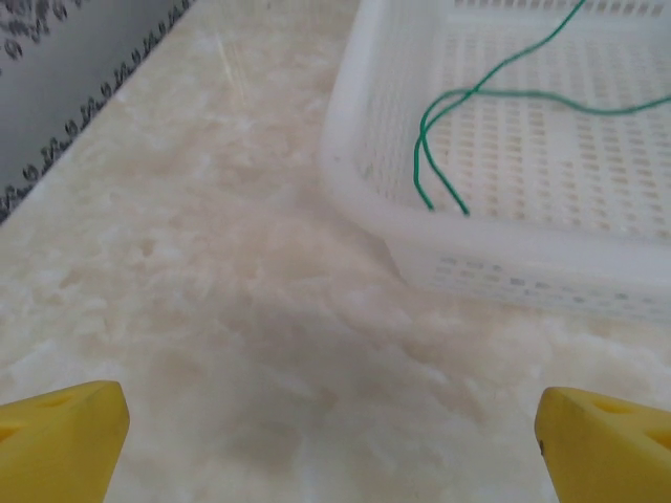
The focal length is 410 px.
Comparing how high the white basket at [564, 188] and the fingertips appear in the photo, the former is higher.
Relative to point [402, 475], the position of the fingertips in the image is higher.
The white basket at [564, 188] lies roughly 23.1 cm from the fingertips.
